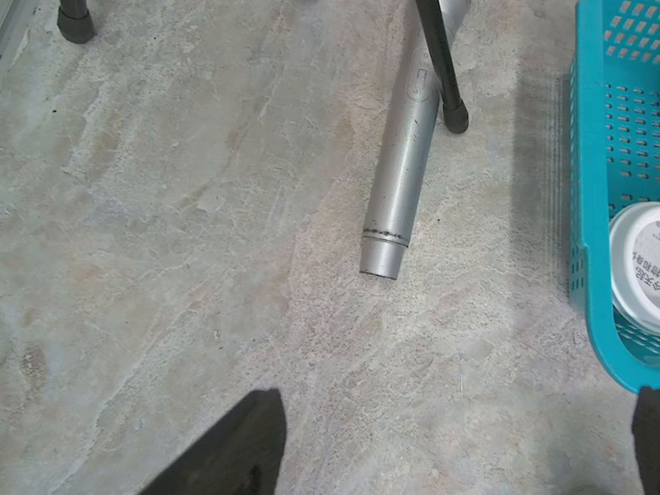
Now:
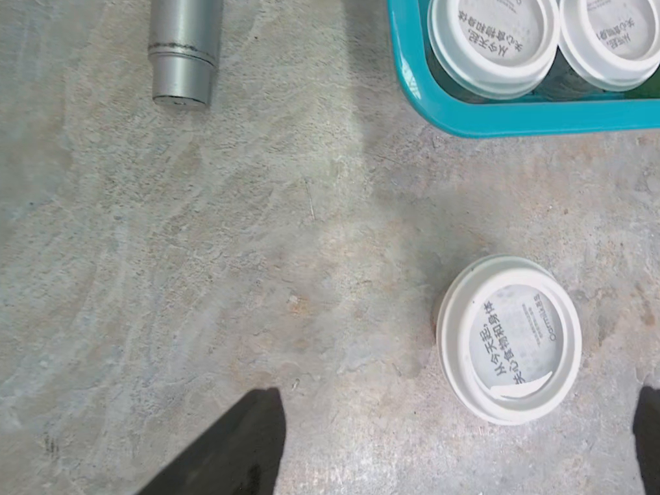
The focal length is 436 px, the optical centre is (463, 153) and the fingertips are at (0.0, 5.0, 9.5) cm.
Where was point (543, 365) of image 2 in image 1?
out of view
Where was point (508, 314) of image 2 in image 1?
out of view
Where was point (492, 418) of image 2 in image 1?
out of view
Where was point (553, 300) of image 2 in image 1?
out of view
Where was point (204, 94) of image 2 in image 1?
[397, 271]
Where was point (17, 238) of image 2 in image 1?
[238, 368]
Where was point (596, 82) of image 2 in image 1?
out of view
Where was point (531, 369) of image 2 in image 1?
out of view
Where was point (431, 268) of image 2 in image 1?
[560, 468]
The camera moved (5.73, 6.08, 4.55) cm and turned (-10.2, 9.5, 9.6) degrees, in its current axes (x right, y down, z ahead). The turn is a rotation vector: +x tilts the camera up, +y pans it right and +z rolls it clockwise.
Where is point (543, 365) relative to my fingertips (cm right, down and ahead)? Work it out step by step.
Match in image 1: out of view, so can't triangulate
Depth: about 19.8 cm
Right of the camera: about 3.6 cm
Down from the camera: about 9.0 cm
From the fingertips = (right, down, depth) - fingertips = (3.6, 9.0, 19.8) - (0.0, 5.0, 9.5) = (3.6, 4.0, 10.3) cm
Between the fingers? no
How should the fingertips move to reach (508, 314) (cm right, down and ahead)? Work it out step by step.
Match in image 1: out of view, so can't triangulate
Depth: about 19.6 cm
Right of the camera: about 2.0 cm
Down from the camera: about 6.8 cm
From the fingertips = (right, down, depth) - fingertips = (2.0, 6.8, 19.6) - (0.0, 5.0, 9.5) = (2.0, 1.8, 10.1) cm
Between the fingers? no
